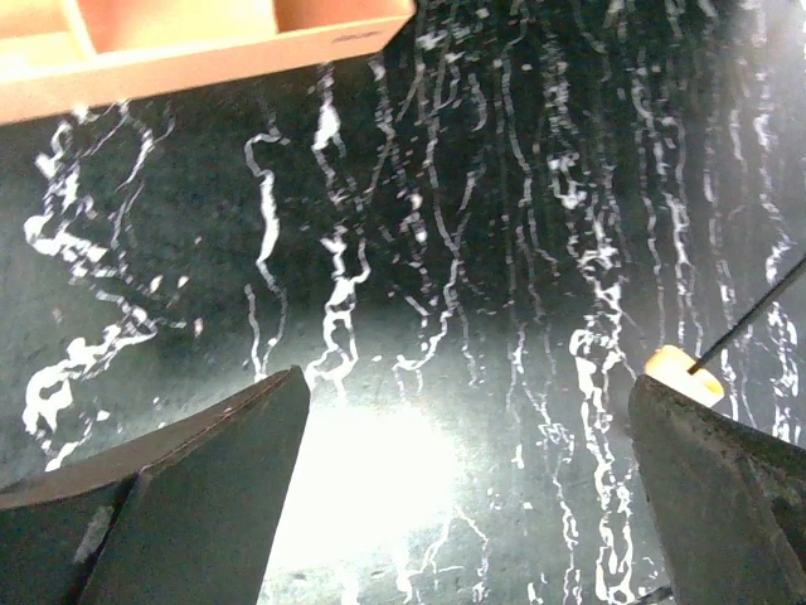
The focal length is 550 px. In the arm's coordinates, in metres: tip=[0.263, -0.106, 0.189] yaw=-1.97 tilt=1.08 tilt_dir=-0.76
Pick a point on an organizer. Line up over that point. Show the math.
Organizer: at (48, 57)
Spot straight below the gripper: (285, 365)
Gap right in the image ≈ -0.111 m
Gap up in the image ≈ 0.131 m
Image right, in the arm's axes = (cos(yaw), sin(yaw)) = (cos(-1.97), sin(-1.97)) = (-0.389, -0.921)
Image up, in the arm's axes = (-sin(yaw), cos(yaw)) = (0.921, -0.389)
Move = gap right × image right + gap up × image up = -0.111 × (-0.389, -0.921) + 0.131 × (0.921, -0.389) = (0.164, 0.051) m
Target = tip + move = (0.263, -0.106) + (0.164, 0.051) = (0.427, -0.055) m
Length of the move = √(0.164² + 0.051²) = 0.172 m
Lined up to begin with (within 0.02 m)? 0.172 ≥ 0.02, so no
